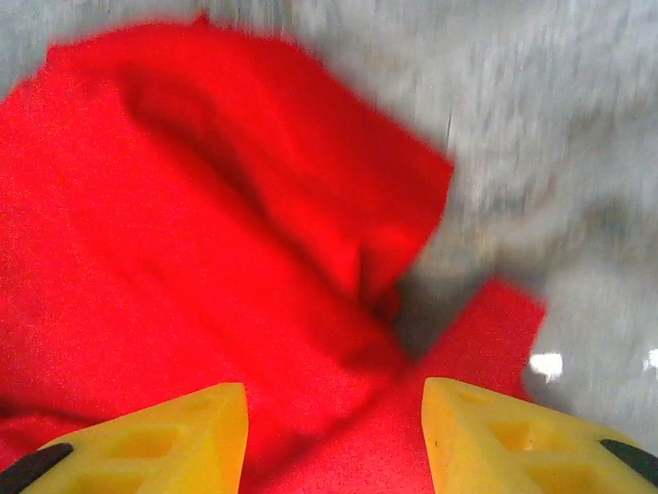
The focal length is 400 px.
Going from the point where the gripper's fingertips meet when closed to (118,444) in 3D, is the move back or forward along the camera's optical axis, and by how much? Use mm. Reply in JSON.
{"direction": "back", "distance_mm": 26}

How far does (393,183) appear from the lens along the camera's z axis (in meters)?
0.126

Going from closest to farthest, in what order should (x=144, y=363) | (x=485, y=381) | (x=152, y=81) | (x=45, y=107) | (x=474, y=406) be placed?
(x=474, y=406) → (x=485, y=381) → (x=152, y=81) → (x=45, y=107) → (x=144, y=363)

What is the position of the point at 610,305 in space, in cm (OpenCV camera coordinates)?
(9.0, 1.8, 12.7)

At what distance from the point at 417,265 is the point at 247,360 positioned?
0.294 ft

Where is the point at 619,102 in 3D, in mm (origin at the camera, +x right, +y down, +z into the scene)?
(80, -40, 109)

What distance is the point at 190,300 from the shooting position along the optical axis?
0.194 meters

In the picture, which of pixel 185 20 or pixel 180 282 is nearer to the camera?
pixel 185 20

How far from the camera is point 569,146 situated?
0.118 meters

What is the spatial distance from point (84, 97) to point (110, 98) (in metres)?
0.017

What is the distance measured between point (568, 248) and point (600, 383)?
0.165 feet

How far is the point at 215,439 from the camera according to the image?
72mm

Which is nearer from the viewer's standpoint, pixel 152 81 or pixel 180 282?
pixel 152 81

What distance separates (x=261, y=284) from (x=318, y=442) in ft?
0.241

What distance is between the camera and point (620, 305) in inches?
4.96

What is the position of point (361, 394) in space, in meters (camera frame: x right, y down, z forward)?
(0.011, 0.051, 0.139)

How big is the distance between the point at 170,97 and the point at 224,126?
27 millimetres

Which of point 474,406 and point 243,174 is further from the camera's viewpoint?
point 243,174

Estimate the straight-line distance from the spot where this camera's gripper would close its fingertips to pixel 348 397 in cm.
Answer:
5.3

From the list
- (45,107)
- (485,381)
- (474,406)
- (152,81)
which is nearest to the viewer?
(474,406)

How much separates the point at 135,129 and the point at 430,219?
11.4 cm

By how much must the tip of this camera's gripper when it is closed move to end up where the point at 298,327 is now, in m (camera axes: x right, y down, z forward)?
(-0.012, -0.007, 0.048)

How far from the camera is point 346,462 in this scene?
15.0 cm

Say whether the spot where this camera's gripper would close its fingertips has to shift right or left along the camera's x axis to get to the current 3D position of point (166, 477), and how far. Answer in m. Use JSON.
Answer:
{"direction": "left", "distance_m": 0.024}

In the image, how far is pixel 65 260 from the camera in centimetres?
25.2

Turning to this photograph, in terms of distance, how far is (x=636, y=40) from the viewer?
0.341 ft

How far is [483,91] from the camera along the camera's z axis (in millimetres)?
123
